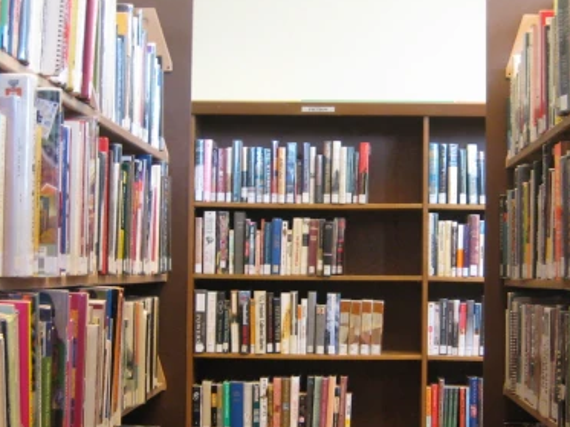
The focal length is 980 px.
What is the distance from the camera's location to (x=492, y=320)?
342 cm

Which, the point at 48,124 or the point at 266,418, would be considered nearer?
the point at 48,124

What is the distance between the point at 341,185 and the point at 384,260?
0.48 meters

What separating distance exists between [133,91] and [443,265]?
6.00 feet

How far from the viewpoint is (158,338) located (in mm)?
3469

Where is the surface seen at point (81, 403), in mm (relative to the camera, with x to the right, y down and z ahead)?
(-453, 425, 2227)

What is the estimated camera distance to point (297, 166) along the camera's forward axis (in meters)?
4.36

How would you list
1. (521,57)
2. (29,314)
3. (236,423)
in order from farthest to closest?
(236,423), (521,57), (29,314)

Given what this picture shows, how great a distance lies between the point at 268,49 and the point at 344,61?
402 mm

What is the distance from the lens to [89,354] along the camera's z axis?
2.29 meters

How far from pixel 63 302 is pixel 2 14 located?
58 cm

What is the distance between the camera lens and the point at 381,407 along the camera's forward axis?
4526mm

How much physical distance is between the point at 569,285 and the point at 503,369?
1062 mm

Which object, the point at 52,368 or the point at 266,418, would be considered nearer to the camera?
the point at 52,368

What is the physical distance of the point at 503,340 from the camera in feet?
11.1

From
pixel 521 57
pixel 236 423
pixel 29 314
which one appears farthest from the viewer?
pixel 236 423

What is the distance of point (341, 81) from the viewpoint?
504 cm

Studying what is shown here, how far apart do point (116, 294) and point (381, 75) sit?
269 cm

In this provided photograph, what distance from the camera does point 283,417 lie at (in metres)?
4.25

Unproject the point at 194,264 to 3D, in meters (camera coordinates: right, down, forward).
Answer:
(-0.39, 0.22, 4.33)

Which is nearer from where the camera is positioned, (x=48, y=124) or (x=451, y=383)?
(x=48, y=124)

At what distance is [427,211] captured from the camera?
426 cm

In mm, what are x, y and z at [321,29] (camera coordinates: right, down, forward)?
(191, -945, 5077)
